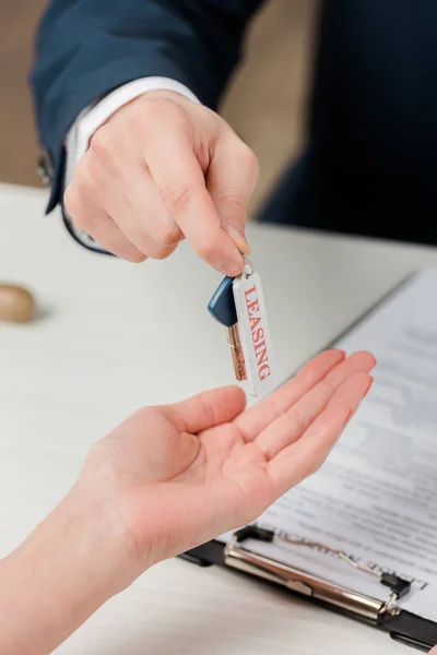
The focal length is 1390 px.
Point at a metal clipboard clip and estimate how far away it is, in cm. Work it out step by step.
Location: (309, 580)
Edge pixels: (226, 545), (399, 608)
Apparent size = sqrt((399 - 226)**2 + (608 - 545)**2) = 184 px
Actual size ~ 10.5 cm
Distance from the camera = focal length * actual size / apparent size = 1390 * 10.5 / 184 = 79.3 cm
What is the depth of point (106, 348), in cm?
102.5
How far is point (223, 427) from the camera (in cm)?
86.2
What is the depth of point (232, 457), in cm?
83.2
